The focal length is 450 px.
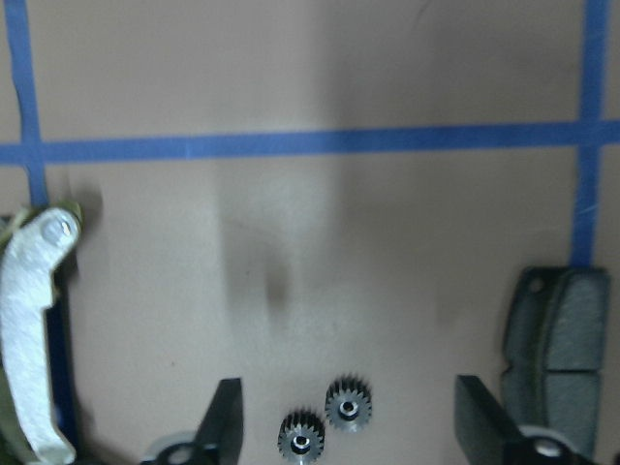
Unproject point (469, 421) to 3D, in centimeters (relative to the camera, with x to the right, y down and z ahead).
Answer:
(4.7, 5.6, 13.4)

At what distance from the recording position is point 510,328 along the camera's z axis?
0.654 ft

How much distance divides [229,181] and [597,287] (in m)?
0.16

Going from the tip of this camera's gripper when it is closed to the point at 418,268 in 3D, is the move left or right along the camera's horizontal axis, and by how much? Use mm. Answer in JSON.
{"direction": "right", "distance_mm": 35}

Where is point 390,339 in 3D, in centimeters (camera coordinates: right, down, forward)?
(3.6, 4.8, 20.6)

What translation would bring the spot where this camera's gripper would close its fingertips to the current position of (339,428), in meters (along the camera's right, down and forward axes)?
(0.000, 0.032, 0.047)

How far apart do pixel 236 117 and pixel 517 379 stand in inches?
6.67

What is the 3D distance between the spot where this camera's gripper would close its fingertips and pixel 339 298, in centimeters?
5.2

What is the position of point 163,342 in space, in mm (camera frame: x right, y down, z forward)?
(-70, 51, 211)

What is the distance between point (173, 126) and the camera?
7.71 inches

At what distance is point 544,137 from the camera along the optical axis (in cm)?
18.9

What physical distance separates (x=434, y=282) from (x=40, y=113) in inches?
7.48

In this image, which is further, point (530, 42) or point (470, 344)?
point (470, 344)

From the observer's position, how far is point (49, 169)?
20.1cm

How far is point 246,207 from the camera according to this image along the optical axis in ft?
0.66

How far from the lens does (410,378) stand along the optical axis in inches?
8.20

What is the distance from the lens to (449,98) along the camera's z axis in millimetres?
189

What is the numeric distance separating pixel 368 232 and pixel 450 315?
53 millimetres

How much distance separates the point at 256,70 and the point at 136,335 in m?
0.13

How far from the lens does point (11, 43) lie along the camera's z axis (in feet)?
0.64

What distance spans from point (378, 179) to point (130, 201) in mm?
111

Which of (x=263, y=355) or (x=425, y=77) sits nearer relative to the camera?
(x=425, y=77)

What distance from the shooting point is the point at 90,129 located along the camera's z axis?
19.8 cm

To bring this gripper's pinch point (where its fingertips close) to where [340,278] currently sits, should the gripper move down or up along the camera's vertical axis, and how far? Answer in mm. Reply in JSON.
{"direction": "up", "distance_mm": 37}
